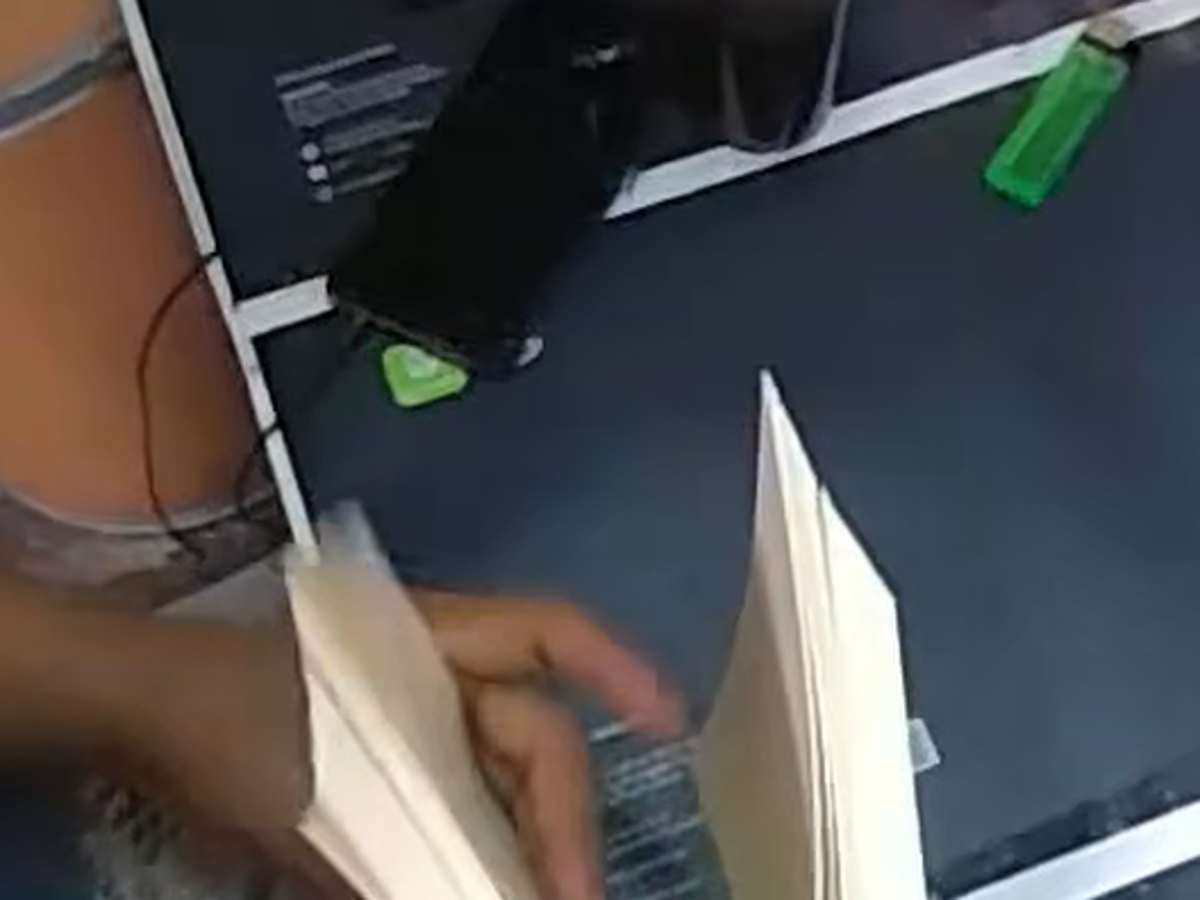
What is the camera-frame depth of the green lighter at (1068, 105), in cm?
61.7
